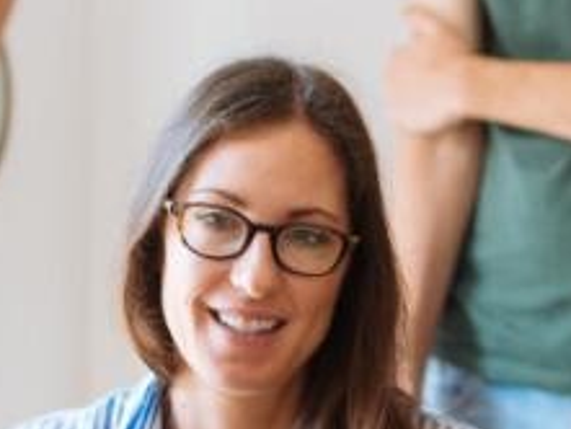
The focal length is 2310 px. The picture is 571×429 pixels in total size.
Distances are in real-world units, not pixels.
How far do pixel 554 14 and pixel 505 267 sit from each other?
0.87 feet

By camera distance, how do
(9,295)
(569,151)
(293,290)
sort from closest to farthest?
(293,290)
(569,151)
(9,295)

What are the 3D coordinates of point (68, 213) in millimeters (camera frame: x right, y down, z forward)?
(-344, -2, 3728)

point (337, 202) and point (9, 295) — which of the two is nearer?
point (337, 202)

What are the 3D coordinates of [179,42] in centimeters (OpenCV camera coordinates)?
(-17, -28, 373)

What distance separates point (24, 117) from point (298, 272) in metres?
1.83

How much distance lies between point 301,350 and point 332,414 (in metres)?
0.07

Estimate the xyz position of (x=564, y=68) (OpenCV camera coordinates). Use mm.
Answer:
(278, -145, 2287)

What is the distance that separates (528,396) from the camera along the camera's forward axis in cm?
234

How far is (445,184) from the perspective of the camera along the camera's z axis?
2428 mm

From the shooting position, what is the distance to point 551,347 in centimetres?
231

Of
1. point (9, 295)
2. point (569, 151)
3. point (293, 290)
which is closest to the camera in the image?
point (293, 290)

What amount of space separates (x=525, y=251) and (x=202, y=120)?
55 cm

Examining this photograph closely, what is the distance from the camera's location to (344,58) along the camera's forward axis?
3623 mm

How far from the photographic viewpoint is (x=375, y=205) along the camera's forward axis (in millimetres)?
1928

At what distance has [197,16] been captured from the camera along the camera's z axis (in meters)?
3.72

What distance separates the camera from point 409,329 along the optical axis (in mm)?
2354

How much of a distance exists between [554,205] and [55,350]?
1.54 meters

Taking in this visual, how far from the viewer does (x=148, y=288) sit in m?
1.95

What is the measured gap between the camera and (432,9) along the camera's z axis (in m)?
2.43

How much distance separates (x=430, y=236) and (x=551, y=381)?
21cm

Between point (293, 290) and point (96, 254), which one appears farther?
point (96, 254)
